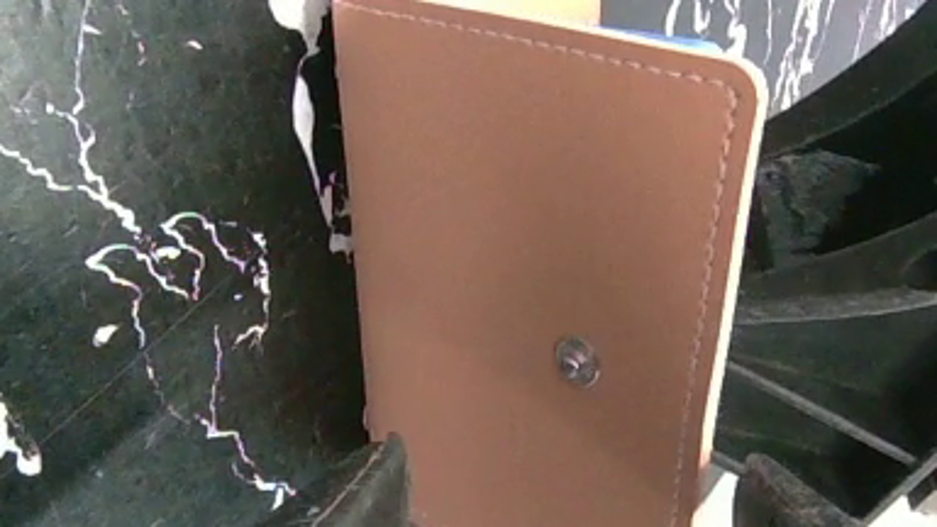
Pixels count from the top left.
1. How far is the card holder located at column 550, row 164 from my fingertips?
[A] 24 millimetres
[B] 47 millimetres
[B]
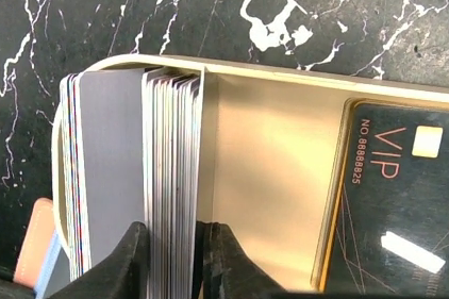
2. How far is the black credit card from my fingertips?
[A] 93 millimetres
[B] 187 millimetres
[A]
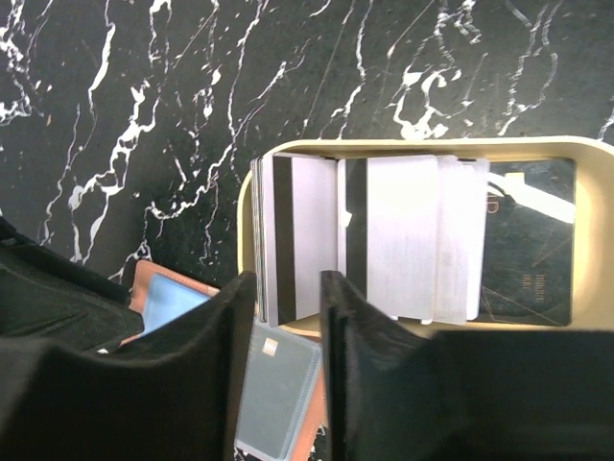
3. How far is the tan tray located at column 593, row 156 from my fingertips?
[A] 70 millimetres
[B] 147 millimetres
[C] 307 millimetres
[B]
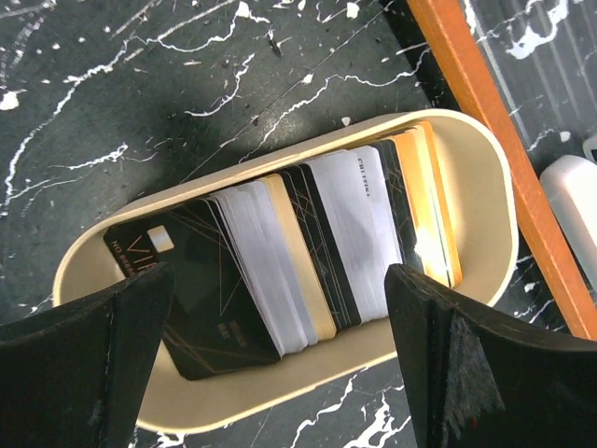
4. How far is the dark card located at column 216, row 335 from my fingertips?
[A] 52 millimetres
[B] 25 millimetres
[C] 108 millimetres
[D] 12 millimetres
[A]
